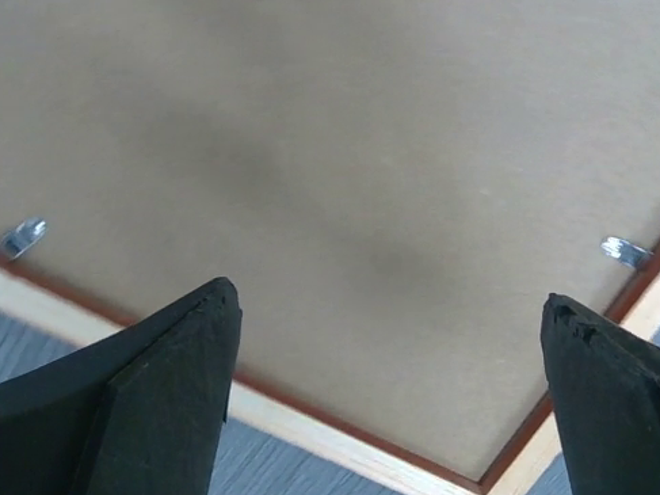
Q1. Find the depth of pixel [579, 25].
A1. approx. 0.187 m

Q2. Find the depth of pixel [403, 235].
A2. approx. 0.216 m

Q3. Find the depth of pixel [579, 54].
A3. approx. 0.190 m

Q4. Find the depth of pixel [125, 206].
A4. approx. 0.218 m

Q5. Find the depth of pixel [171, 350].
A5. approx. 0.107 m

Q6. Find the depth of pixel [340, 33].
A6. approx. 0.193 m

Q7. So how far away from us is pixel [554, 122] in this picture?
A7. approx. 0.198 m

